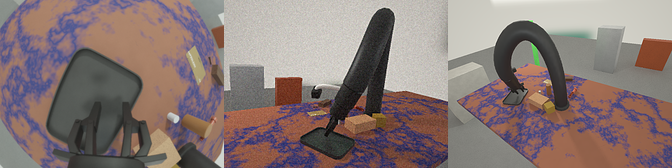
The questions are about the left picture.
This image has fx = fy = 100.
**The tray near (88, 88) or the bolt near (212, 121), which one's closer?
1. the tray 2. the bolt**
1.

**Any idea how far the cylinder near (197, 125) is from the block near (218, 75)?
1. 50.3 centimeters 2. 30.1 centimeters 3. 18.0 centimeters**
3.

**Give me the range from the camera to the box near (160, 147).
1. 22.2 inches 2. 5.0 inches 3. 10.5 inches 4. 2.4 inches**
2.

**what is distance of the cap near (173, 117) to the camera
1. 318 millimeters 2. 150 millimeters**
2.

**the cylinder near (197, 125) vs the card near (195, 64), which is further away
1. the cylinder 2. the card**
2.

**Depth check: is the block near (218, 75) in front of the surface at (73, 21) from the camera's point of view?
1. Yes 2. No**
2.

